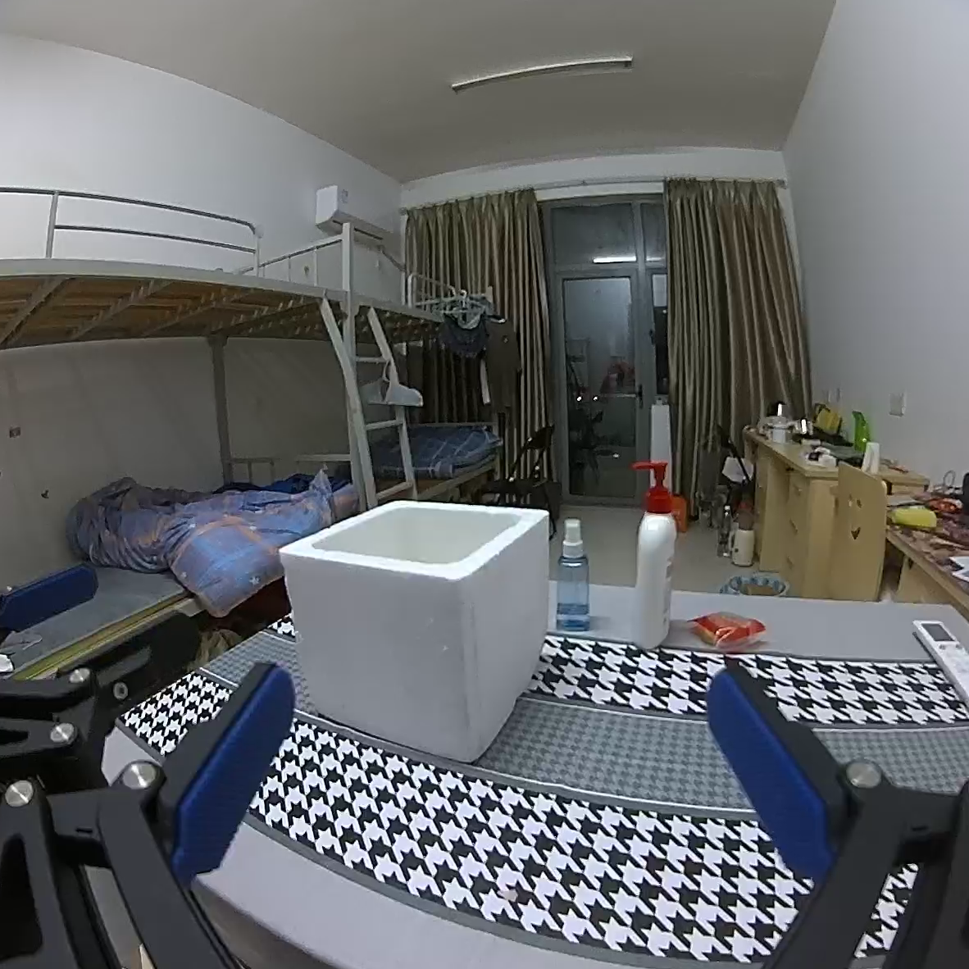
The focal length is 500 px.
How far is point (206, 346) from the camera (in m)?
2.33
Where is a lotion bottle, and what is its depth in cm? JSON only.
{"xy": [655, 548], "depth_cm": 49.1}
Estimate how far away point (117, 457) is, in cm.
187.2
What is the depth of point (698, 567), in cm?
274.3
